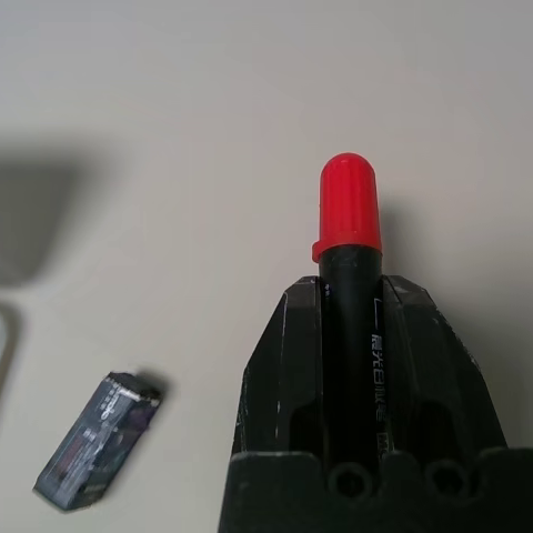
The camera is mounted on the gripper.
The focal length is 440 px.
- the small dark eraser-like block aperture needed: 0.020 meters.
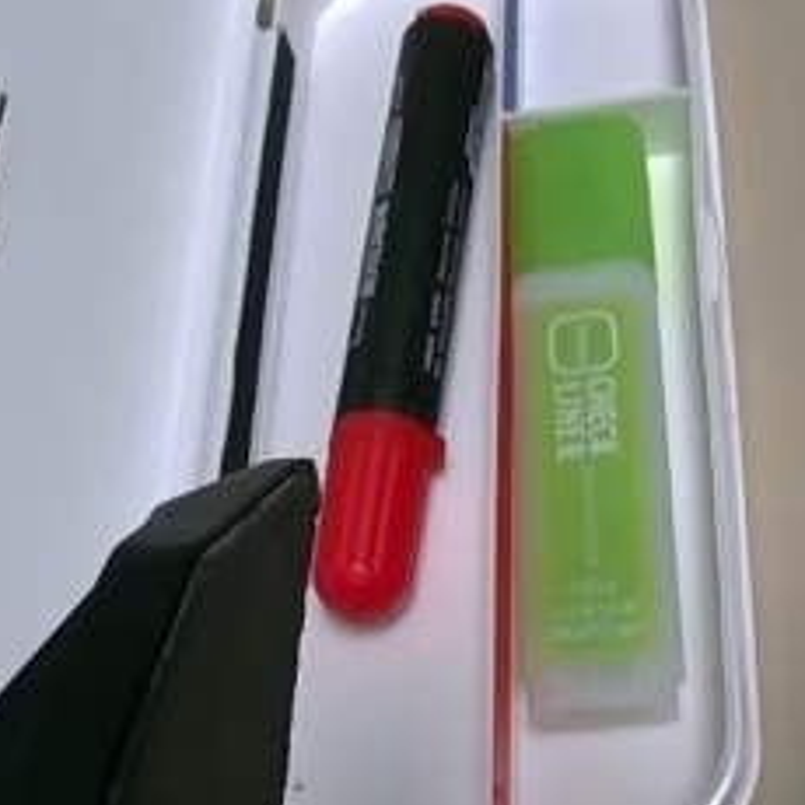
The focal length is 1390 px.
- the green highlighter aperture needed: 0.024 meters.
